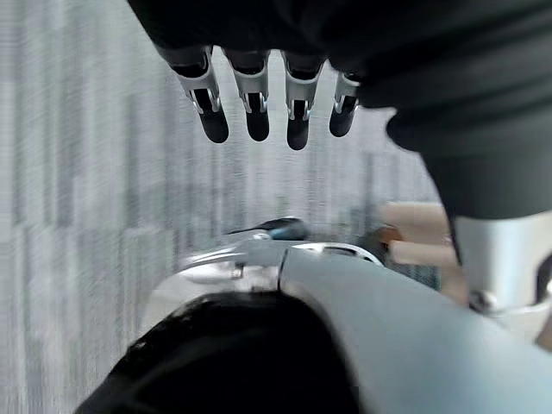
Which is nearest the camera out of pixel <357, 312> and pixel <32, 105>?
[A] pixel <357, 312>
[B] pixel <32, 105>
A
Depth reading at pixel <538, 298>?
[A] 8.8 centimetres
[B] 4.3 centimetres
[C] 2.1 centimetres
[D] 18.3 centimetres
A
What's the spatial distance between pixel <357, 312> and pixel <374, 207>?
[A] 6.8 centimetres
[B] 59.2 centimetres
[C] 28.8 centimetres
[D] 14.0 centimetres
B
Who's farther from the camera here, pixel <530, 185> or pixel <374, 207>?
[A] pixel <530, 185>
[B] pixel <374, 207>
B
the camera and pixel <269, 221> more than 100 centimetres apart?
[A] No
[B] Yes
A
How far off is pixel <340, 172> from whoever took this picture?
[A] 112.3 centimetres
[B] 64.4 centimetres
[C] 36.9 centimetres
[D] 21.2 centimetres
B
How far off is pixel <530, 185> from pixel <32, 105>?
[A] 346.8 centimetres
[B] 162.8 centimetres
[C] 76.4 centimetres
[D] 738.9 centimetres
C
